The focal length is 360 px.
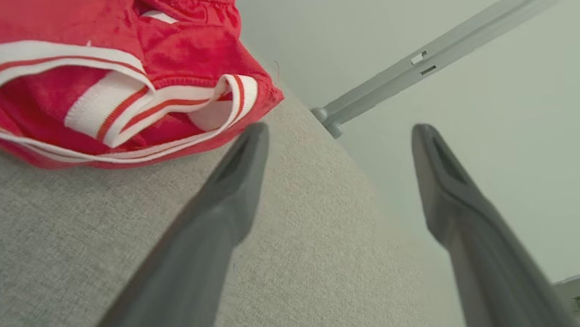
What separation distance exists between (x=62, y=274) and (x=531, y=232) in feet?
3.63

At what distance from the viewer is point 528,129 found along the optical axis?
0.75 m

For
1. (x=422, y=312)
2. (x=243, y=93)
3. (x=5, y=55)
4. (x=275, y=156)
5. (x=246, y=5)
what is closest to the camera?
(x=5, y=55)

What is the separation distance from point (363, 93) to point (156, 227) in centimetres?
65.3

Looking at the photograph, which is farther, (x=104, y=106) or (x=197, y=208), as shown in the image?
(x=104, y=106)

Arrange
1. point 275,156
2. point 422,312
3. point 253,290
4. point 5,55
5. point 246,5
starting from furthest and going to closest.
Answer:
point 246,5 > point 422,312 > point 275,156 > point 253,290 > point 5,55

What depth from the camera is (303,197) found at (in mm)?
339

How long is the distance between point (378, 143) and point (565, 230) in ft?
1.92

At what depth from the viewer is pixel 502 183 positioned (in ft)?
2.83

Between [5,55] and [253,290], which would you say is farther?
[253,290]

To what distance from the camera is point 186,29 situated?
20.7 cm

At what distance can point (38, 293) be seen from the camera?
0.537 ft

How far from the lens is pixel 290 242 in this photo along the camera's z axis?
297 millimetres

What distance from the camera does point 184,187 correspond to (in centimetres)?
23.9

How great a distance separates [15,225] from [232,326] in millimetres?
124

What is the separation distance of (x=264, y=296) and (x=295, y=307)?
1.21 inches

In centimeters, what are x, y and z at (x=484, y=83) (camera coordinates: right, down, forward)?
(40.3, -16.4, 70.0)

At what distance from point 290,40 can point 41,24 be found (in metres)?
0.62

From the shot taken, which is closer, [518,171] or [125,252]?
[125,252]

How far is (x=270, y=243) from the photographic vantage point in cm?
27.9

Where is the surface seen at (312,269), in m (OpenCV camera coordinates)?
(0.019, 0.085, 0.305)

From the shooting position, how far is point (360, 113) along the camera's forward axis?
831 mm

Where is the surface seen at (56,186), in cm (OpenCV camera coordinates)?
(-11.0, 1.0, 18.3)
